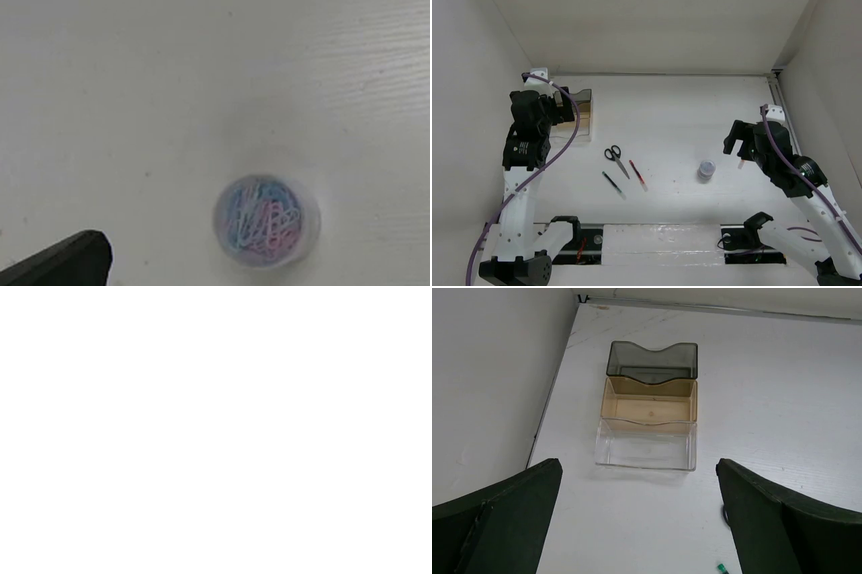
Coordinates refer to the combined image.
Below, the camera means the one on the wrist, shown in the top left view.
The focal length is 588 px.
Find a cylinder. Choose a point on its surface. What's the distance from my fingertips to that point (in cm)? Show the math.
Where the fingertips would meet: pixel (273, 240), depth ≈ 14.9 cm
Cylinder: pixel (275, 233), depth ≈ 35.1 cm
Ahead = object depth - fingertip depth = 35.1 - 14.9 = 20.2 cm
Right of the fingertips ≈ -0.6 cm
Down from the fingertips ≈ 2.2 cm
Distance = sqrt(ahead^2 + right^2 + down^2) = sqrt(20.2^2 + (-0.6)^2 + 2.2^2) = 20.3 cm
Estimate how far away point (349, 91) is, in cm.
40.2
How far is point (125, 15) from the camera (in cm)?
44.1
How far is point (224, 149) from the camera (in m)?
0.414
